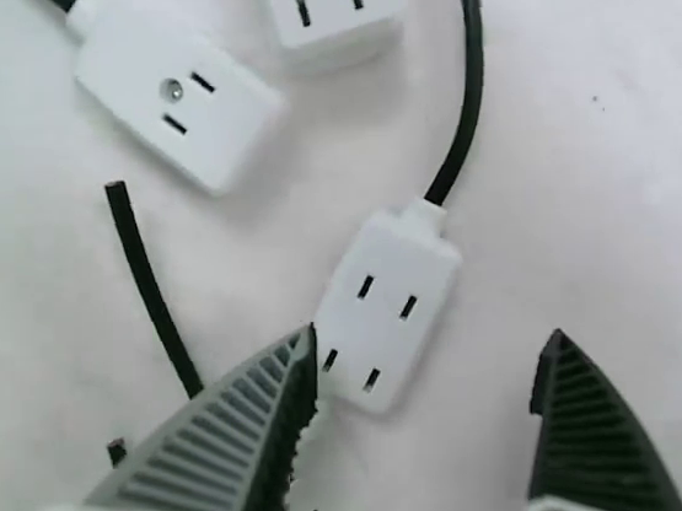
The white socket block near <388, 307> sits 15.9 centimeters from the camera.
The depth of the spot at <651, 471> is 8.2 centimeters.
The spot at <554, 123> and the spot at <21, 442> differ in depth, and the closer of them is the spot at <554, 123>.
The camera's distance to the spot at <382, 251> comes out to 15.5 centimeters.
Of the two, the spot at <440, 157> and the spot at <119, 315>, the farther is the spot at <119, 315>.
